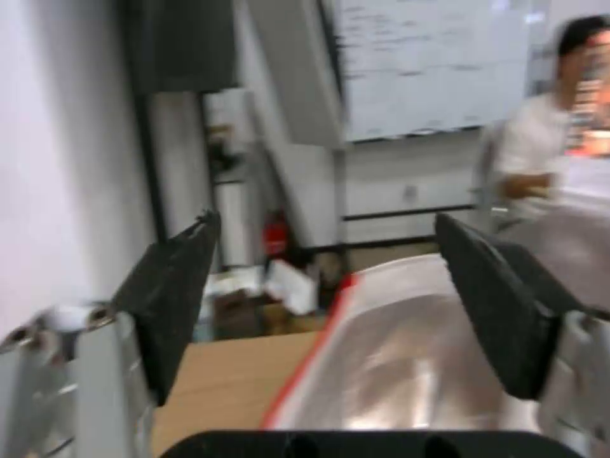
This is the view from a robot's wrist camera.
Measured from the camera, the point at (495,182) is 66.0 in away.
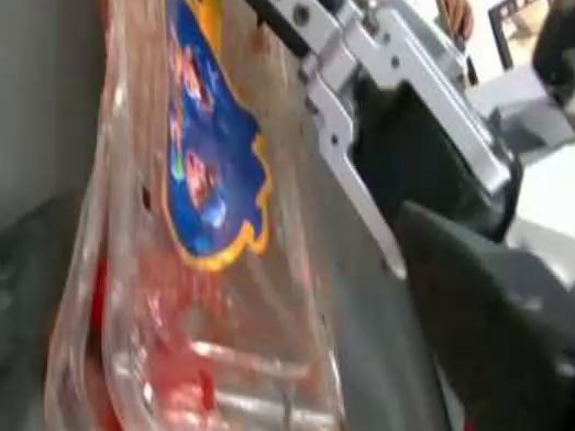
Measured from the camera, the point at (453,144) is 6.5 in away.
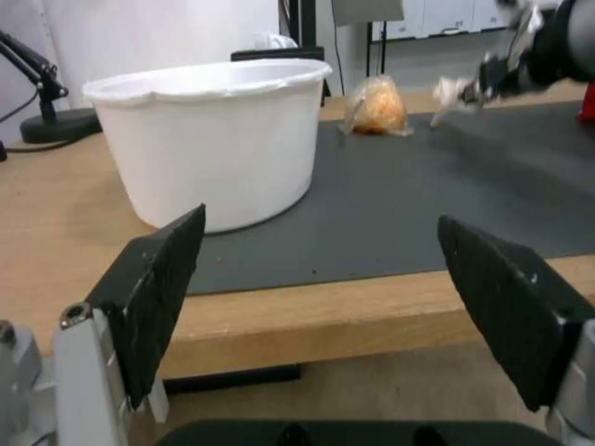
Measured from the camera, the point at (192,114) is 8.2 in away.
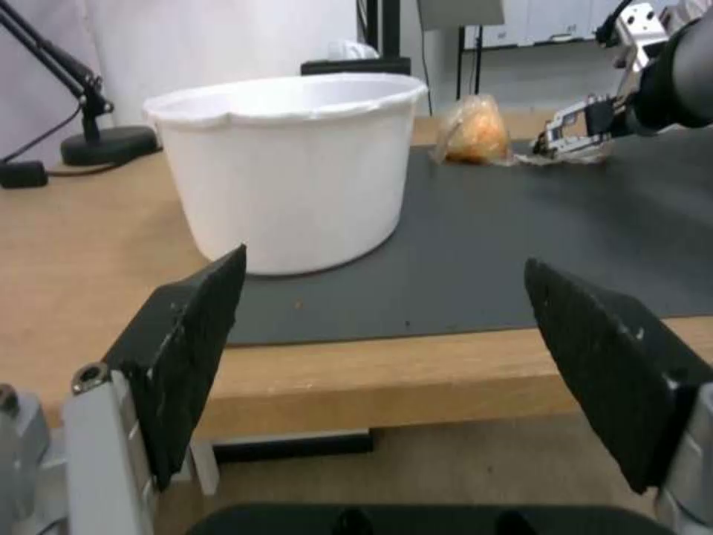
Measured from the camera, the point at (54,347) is 9.3 in away.
